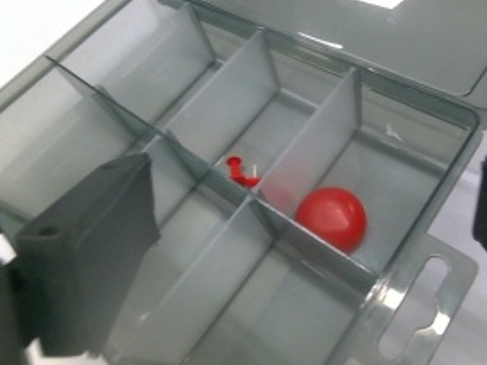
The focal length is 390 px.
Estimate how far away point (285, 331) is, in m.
0.14
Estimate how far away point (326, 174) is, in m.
0.17
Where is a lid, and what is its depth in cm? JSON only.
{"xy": [435, 11], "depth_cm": 20.9}
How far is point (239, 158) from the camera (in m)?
0.18
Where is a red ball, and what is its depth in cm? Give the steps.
Pixel: (330, 213)
Edge pixels: (306, 195), (363, 233)
Apparent size = sqrt((363 - 306)^2 + (233 - 195)^2) = 69 px
Actual size: about 2.7 cm
Distance from the camera = focal length * actual size / apparent size = 390 * 2.7 / 69 = 15.3 cm
